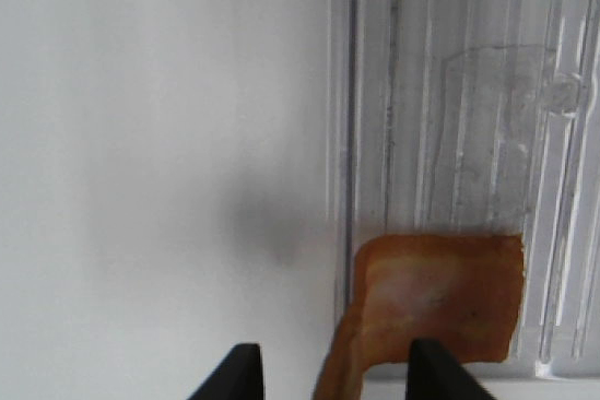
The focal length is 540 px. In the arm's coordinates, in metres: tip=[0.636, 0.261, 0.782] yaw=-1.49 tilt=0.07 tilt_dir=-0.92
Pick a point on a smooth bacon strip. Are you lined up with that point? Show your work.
Smooth bacon strip: pixel (449, 290)
Going straight down, the gripper lands at: (332, 380)
Error right in the image ≈ 0.039 m
Error up in the image ≈ 0.001 m
Image right, in the arm's axes = (cos(yaw), sin(yaw)) = (cos(-1.49), sin(-1.49)) = (0.081, -0.997)
Image up, in the arm's axes = (-sin(yaw), cos(yaw)) = (0.997, 0.081)
Move = error right · image right + error up · image up = 0.039 · (0.081, -0.997) + 0.001 · (0.997, 0.081) = (0.004, -0.039) m
Goal = tip + move = (0.636, 0.261) + (0.004, -0.039) = (0.640, 0.222) m
Distance to move = √(0.004² + (-0.039)²) = 0.039 m
Lined up (within 0.02 m)? 0.039 ≥ 0.02, so no
